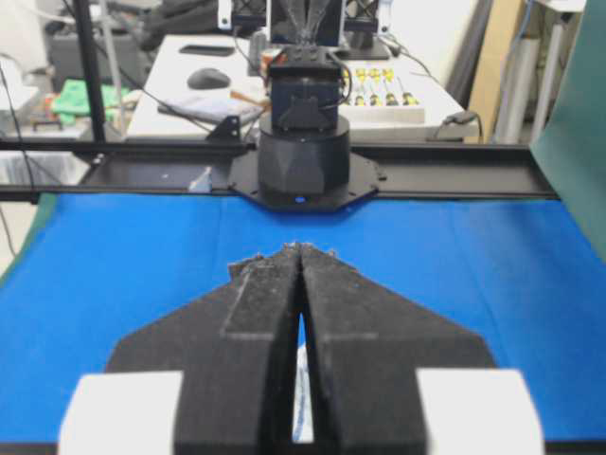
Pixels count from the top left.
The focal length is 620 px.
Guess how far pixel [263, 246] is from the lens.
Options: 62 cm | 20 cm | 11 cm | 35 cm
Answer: 62 cm
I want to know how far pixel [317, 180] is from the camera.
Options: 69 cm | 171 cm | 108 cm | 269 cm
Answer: 69 cm
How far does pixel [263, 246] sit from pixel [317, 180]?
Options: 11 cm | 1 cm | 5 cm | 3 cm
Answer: 11 cm
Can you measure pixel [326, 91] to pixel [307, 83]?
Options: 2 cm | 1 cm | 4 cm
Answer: 2 cm
